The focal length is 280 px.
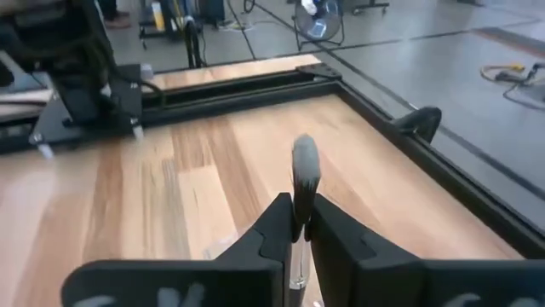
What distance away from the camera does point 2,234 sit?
0.814ft

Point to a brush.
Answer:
(304, 174)

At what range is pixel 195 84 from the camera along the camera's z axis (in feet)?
1.439

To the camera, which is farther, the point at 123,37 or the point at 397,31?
the point at 397,31

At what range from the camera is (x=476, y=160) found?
162.6 centimetres

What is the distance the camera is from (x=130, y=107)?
1.204 ft

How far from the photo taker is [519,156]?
165.7 cm

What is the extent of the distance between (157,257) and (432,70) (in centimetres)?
297.2

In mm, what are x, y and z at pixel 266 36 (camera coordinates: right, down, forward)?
(-89, -1395, 3249)

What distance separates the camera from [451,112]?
2.025m

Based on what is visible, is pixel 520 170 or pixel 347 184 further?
pixel 520 170

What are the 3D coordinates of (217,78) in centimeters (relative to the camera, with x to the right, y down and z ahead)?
(-9.9, -13.3, 48.5)

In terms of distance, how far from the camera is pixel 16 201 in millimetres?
277

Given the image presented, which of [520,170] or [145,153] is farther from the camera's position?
[520,170]

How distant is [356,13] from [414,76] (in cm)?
203.7

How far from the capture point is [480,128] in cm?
188.4

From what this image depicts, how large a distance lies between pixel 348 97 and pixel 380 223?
228mm

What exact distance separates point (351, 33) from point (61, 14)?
3.560 meters
